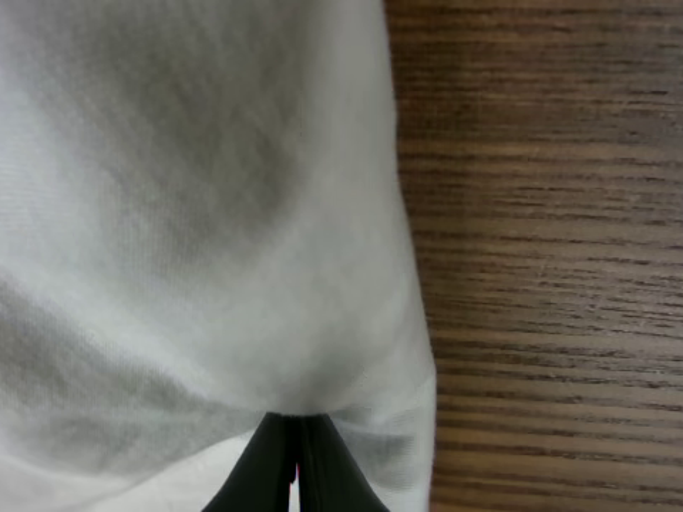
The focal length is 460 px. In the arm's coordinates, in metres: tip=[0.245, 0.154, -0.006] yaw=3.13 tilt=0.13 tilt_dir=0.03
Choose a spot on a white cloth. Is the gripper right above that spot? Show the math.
White cloth: at (131, 278)
Where the gripper would land: (297, 408)
Offset right in the picture ≈ -0.030 m
Offset up in the picture ≈ 0.031 m
Picture right, in the arm's axes = (cos(yaw), sin(yaw)) = (cos(3.13), sin(3.13)) = (-1.000, 0.012)
Picture up, in the arm's axes = (-sin(yaw), cos(yaw)) = (-0.012, -1.000)
Move = offset right * picture right + offset up * picture up = -0.030 * (-1.000, 0.012) + 0.031 * (-0.012, -1.000) = (0.030, -0.031) m
Target = tip + move = (0.245, 0.154) + (0.030, -0.031) = (0.275, 0.123) m
Distance to move = sqrt(0.030^2 + (-0.031)^2) = 0.043 m
Lined up (within 0.02 m)? 0.043 >= 0.02, so no
